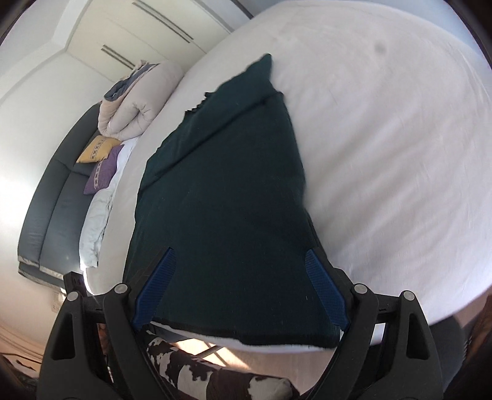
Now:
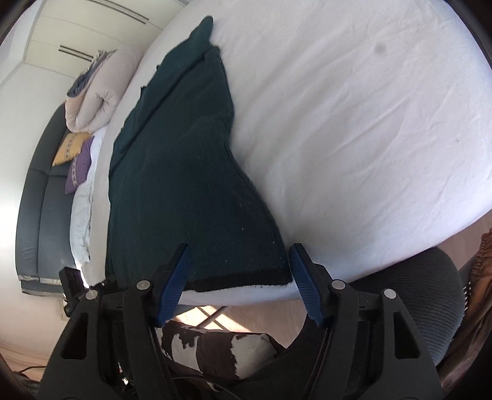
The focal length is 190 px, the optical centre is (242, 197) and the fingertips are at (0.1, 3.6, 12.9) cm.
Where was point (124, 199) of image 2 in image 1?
[154, 225]
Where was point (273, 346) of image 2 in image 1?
[291, 391]
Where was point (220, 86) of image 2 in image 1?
[289, 142]
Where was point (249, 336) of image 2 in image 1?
[269, 379]
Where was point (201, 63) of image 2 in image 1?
[262, 107]
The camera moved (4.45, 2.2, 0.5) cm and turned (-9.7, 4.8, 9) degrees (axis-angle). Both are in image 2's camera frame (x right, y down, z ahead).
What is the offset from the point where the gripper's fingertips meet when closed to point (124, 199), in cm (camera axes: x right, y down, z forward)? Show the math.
In image 1: (154, 225)
Lens distortion: too large to triangulate
Estimated depth ≈ 28.0 cm
Right of the camera ≈ -20.3 cm
Down from the camera ≈ 0.3 cm
Offset = (right, down, depth) - fingertips = (-20.3, 0.3, 28.0) - (0.1, 3.6, 12.9) = (-20.4, -3.3, 15.1) cm
Between the fingers? no
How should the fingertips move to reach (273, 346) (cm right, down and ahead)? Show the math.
In image 1: (291, 391)
Lens distortion: too large to triangulate
Estimated depth ≈ 17.1 cm
Right of the camera ≈ 3.7 cm
Down from the camera ≈ 17.7 cm
Offset = (right, down, depth) - fingertips = (3.7, 17.7, 17.1) - (0.1, 3.6, 12.9) = (3.6, 14.1, 4.2) cm
Between the fingers? no
